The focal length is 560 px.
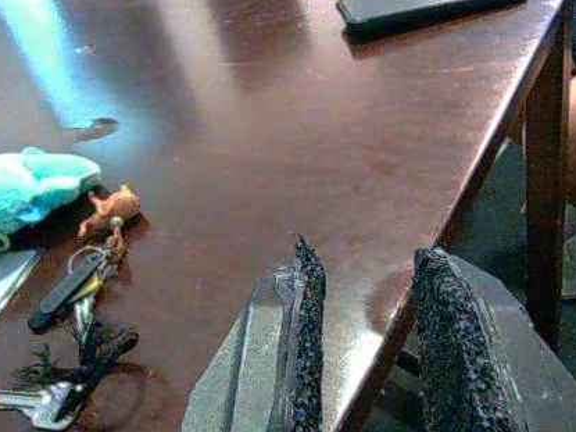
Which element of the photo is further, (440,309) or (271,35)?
(271,35)

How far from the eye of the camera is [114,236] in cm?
29.1

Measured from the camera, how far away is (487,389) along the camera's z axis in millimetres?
72

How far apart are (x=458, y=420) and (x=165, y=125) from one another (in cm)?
37.7

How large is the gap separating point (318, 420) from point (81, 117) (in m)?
0.446

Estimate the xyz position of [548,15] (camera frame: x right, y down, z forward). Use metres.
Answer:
(0.202, -0.155, 0.419)

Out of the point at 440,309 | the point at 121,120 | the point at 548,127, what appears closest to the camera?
the point at 440,309

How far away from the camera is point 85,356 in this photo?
0.763ft

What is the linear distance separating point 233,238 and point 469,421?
0.218m

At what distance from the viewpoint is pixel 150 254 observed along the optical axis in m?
0.288

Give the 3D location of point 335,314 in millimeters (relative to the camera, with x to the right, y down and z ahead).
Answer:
(19, 40, 226)

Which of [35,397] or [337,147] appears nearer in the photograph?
[35,397]

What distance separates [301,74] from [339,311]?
0.868 ft

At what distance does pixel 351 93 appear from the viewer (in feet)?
1.285

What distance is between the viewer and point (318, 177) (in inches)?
12.27

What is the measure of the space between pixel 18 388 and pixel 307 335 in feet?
0.653

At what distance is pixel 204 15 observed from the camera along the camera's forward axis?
0.637m

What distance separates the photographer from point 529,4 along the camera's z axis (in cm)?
44.7

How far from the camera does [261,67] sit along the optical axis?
475 millimetres

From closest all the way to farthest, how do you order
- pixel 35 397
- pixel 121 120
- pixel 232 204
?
pixel 35 397
pixel 232 204
pixel 121 120

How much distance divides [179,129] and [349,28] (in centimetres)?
17.9

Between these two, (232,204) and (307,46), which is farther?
(307,46)

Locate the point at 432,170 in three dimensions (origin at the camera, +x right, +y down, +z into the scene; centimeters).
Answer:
(7.5, -2.4, 29.0)
